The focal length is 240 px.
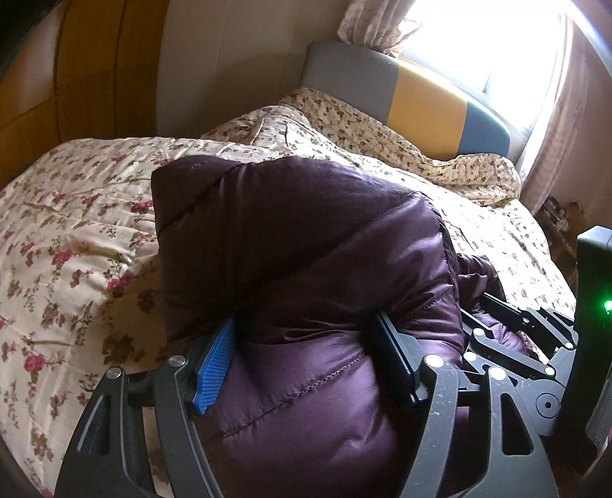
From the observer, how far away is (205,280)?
0.117 metres

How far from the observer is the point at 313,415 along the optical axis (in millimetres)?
75

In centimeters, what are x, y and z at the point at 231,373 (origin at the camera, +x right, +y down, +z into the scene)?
(-3.3, 5.1, 9.2)

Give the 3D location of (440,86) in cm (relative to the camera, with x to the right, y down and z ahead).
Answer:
(58.9, -74.6, 70.8)

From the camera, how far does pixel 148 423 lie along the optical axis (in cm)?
8.7

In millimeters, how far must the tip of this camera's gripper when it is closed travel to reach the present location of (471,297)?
138

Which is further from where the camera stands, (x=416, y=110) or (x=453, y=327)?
(x=416, y=110)

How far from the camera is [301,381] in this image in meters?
0.085

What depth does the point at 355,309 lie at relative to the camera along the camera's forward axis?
11.0 centimetres

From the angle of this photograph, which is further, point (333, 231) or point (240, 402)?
point (333, 231)

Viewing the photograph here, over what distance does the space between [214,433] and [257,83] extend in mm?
1378

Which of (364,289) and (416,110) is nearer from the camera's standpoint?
(364,289)

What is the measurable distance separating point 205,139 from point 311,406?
0.720 metres

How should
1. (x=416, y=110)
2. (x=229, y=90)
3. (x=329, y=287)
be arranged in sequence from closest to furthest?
(x=329, y=287) < (x=416, y=110) < (x=229, y=90)

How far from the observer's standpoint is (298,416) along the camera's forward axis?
75 millimetres

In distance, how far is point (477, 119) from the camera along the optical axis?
2.495ft

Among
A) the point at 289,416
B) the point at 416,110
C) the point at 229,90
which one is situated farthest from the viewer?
the point at 229,90

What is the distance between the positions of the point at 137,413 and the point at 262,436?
47 mm

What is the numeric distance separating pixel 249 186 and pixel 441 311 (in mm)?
124

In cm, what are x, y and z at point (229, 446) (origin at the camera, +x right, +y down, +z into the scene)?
(-2.9, 7.2, 6.4)

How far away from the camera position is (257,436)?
69mm

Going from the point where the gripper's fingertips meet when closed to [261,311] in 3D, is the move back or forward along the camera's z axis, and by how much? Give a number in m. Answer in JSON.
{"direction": "back", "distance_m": 0.020}

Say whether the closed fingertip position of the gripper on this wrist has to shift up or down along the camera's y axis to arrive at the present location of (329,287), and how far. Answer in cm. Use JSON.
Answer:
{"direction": "up", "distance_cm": 2.1}

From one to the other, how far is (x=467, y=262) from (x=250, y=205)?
0.176 metres

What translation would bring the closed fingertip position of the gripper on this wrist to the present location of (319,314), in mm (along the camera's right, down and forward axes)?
(7, -8, -23)

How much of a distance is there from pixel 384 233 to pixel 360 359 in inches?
2.40

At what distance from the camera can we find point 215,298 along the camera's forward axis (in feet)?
0.385
